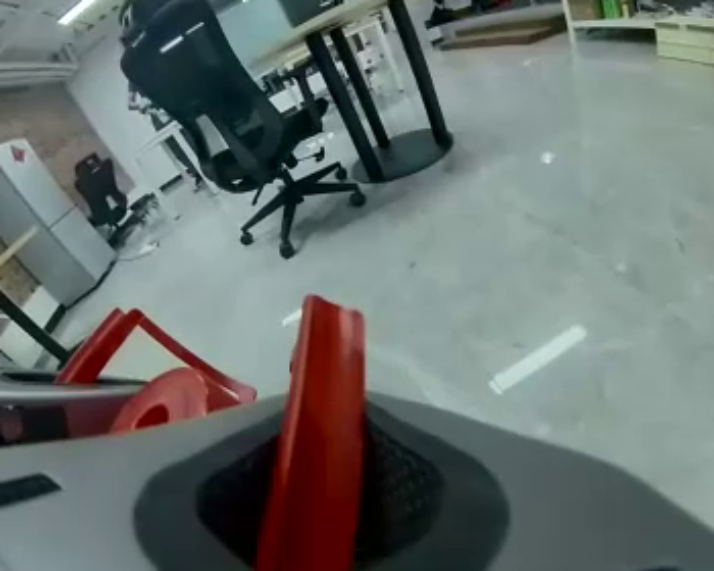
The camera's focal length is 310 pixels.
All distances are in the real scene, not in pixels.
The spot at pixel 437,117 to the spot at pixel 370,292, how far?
The spot at pixel 437,117 and the spot at pixel 370,292 sit about 0.98 metres from each other.
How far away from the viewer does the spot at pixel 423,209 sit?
The scene depth at the spot at pixel 423,209 is 1.10 metres.
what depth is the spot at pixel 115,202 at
From where the picture was taken, the spot at pixel 115,202 is about 2.78 metres away.
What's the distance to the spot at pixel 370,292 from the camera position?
The distance between the lens and the spot at pixel 370,292 is 0.92 metres.
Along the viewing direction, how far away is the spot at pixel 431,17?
The distance between the lens and the spot at pixel 431,17 is 3.81 metres.
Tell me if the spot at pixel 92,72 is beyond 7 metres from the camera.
nope
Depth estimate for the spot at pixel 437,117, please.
In camera coordinates, the spot at pixel 437,117 has a depth of 1.32 metres.
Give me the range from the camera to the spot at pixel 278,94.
The distance from the camera to the spot at pixel 278,94 comes out to 4.41 metres.
